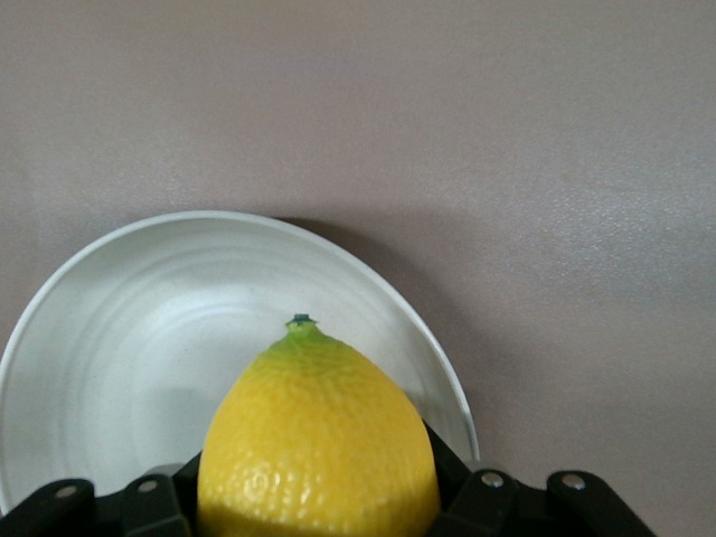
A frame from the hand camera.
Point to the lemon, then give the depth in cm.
(317, 441), 10 cm
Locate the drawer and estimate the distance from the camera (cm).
drawer not found
